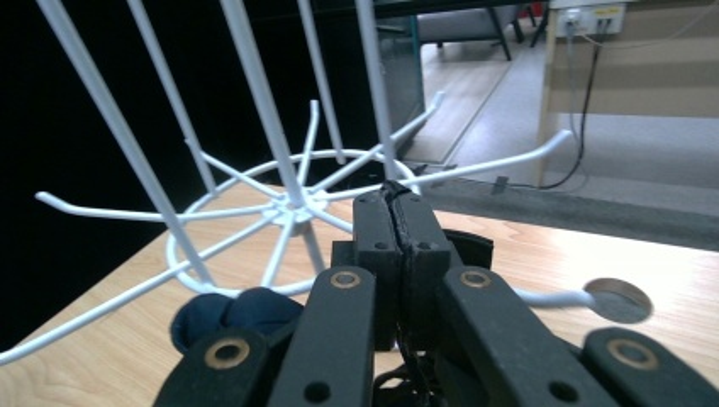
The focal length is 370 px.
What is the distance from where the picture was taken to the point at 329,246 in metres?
0.435

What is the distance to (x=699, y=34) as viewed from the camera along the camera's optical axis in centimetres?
100.4

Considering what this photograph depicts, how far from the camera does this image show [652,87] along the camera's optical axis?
43.98 inches

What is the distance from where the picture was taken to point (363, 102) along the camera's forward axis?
143.1cm

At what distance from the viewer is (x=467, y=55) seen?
3.099 m

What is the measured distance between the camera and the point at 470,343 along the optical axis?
0.203ft

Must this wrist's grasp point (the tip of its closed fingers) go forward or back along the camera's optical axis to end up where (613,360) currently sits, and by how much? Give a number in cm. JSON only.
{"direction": "back", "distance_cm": 5.9}

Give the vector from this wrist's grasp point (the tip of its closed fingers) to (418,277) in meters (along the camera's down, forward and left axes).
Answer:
(0.010, -0.032, -0.004)

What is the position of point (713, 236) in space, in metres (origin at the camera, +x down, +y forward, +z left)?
(0.104, 1.144, -1.105)

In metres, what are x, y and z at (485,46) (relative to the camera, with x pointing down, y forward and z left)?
(-1.354, 3.176, -1.100)

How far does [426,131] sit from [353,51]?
2.965 ft

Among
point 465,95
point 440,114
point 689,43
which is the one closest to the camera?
point 689,43

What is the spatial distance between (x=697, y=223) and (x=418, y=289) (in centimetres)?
156.7

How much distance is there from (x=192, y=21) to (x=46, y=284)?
818mm

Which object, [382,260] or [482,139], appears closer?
[382,260]

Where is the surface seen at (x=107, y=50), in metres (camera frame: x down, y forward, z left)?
(-0.381, 0.909, 0.624)

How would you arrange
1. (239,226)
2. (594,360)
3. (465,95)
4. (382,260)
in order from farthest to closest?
1. (465,95)
2. (239,226)
3. (382,260)
4. (594,360)

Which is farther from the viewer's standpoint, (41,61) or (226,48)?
(226,48)

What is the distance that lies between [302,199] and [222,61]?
1.264 metres

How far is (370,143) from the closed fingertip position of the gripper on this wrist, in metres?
1.469

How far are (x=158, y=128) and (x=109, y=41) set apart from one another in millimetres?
241

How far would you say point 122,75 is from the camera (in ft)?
3.112

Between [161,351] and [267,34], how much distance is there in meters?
1.135

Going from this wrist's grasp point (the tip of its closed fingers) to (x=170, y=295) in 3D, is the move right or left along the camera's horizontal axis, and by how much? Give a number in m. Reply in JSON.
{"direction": "left", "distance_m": 0.223}

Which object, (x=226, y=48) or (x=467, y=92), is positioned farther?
(x=467, y=92)

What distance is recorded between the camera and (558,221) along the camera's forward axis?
1.325m

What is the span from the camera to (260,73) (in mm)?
124
